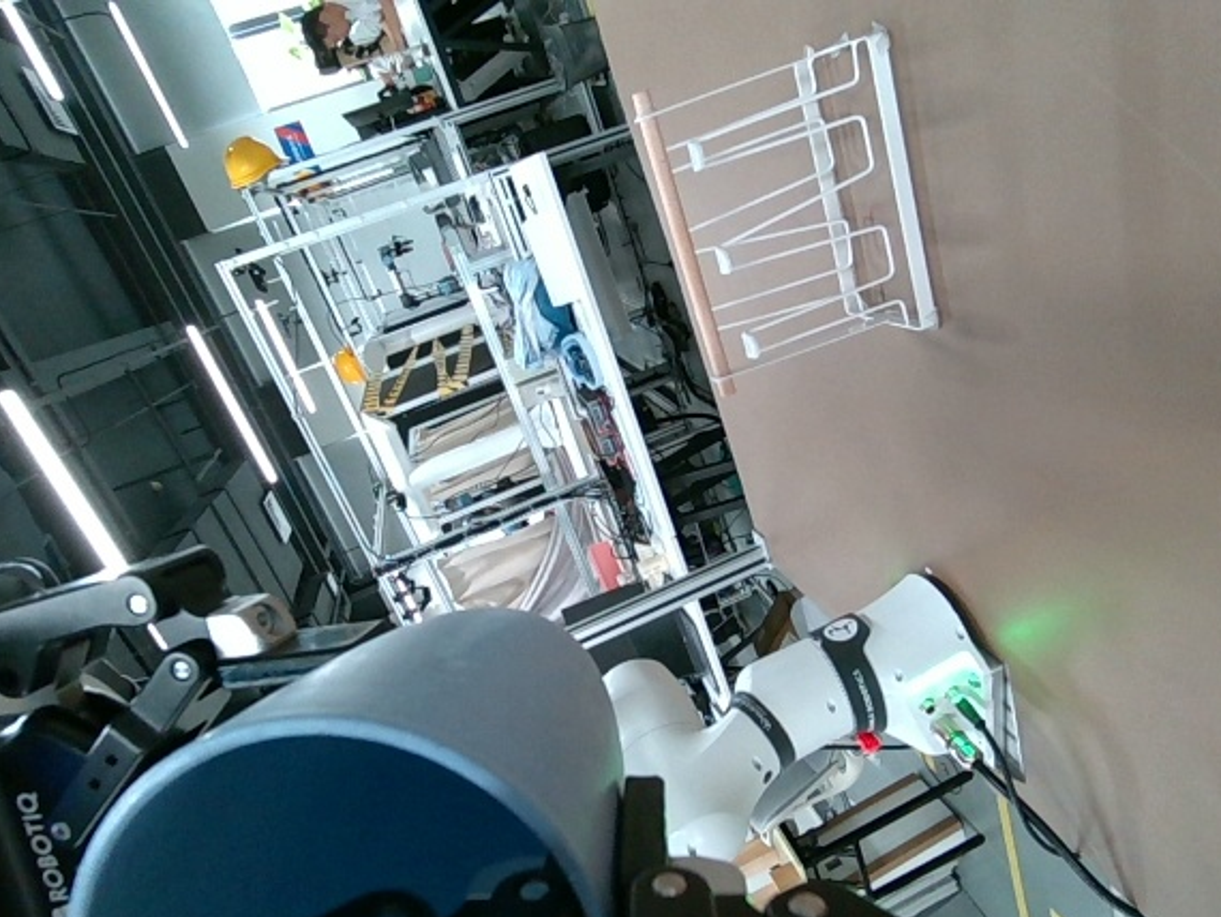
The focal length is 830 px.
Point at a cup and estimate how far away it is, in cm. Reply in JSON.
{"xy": [348, 838], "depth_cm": 17.6}
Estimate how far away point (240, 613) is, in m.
0.247
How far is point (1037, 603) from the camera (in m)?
0.745
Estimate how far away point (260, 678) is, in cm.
24.5
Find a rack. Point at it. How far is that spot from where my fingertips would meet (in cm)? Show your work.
Where the fingertips would meet: pixel (619, 819), depth ≈ 16.4 cm
Rack: pixel (892, 196), depth ≈ 69.8 cm
Ahead = object depth - fingertip depth = 69.8 - 16.4 = 53.4 cm
Right of the fingertips ≈ 19.5 cm
Down from the fingertips ≈ -33.2 cm
Straight-line distance = sqrt(ahead^2 + right^2 + down^2) = sqrt(53.4^2 + 19.5^2 + (-33.2)^2) = 65.8 cm
